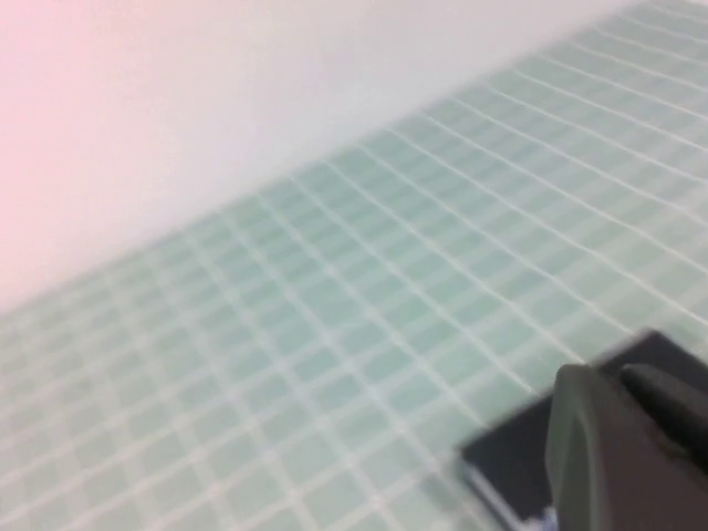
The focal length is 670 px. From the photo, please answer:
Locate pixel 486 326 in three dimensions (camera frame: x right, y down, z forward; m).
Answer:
(0.114, 0.043, 0.560)

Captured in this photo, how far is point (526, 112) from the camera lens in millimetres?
800

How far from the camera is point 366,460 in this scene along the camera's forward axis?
1.606ft

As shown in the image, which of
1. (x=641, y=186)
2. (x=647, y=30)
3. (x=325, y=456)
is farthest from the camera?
(x=647, y=30)

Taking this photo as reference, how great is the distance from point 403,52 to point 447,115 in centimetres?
9.7

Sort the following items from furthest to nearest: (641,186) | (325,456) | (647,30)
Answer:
(647,30), (641,186), (325,456)

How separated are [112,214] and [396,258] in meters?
0.30

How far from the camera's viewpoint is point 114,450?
0.55m

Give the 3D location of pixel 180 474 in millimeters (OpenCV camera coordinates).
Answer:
(-130, 154, 520)

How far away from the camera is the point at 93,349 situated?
655mm

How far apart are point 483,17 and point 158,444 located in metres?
0.62

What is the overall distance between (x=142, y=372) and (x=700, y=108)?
2.074ft

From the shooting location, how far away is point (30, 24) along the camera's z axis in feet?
1.88

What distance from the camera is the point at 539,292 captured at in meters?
0.57

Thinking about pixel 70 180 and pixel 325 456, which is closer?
pixel 325 456

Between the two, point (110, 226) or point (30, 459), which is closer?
point (30, 459)

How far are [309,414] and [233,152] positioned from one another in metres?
0.34

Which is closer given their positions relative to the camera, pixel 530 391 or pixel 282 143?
pixel 530 391

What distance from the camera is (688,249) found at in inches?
22.47

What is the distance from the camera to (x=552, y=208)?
2.142 feet

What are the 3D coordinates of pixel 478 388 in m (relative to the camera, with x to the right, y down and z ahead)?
(0.099, 0.088, 0.515)

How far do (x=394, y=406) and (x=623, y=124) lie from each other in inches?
16.85

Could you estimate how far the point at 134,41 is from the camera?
24.51 inches
